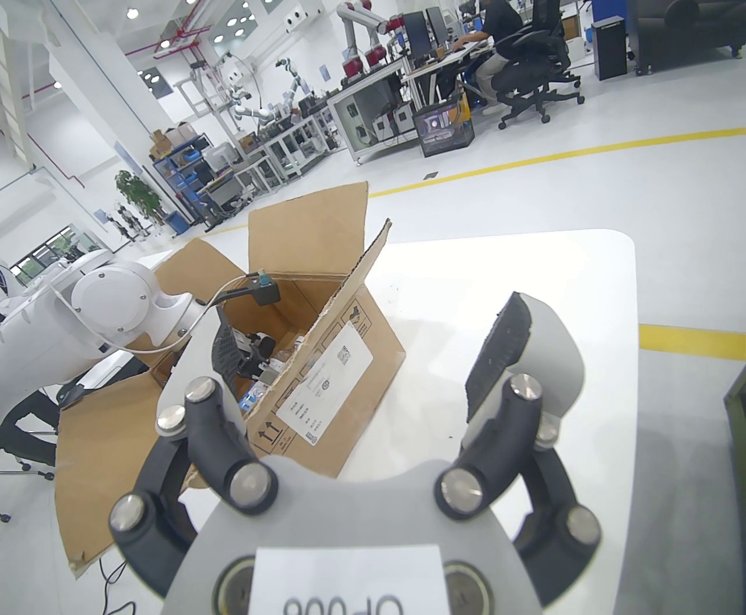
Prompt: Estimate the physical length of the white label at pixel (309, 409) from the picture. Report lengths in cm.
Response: about 12.4 cm

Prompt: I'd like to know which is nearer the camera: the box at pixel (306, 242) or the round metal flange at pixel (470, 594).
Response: the round metal flange

